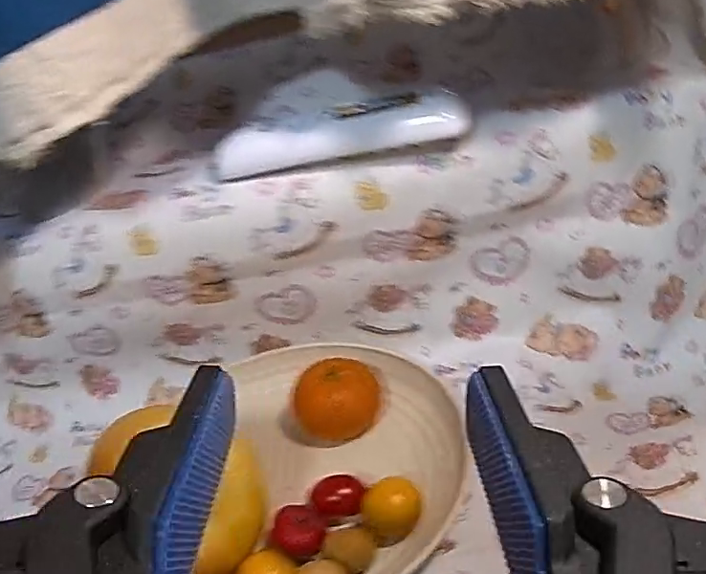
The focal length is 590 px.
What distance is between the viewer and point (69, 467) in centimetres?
35.5

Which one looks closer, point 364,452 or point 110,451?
point 110,451

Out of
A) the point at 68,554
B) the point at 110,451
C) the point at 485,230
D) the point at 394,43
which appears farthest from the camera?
the point at 394,43

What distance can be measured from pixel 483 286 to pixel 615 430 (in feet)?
0.396

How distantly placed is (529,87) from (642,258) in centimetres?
12.5

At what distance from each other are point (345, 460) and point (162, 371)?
153 millimetres

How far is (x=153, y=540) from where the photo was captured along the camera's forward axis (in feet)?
0.235

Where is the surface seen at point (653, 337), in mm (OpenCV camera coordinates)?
(198, 37, 352)

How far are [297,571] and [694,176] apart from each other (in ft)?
1.003

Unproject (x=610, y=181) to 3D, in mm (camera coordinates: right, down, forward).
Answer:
(147, -58, 309)

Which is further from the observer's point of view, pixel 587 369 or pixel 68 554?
pixel 587 369

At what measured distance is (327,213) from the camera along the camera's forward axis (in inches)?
12.27

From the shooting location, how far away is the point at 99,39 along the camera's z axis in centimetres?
24.2

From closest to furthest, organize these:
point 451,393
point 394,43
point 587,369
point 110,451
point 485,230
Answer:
point 110,451, point 451,393, point 485,230, point 587,369, point 394,43

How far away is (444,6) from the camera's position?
0.213 m

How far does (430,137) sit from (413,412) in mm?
150

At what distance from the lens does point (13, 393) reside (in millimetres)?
396

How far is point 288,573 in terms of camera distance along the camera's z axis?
0.237 m

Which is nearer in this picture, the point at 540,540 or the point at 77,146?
the point at 540,540

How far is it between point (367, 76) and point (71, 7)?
0.211 meters

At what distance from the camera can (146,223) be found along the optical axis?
1.051 feet

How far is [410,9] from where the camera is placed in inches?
8.54

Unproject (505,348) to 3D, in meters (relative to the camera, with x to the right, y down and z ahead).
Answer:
(0.098, 0.041, 0.369)
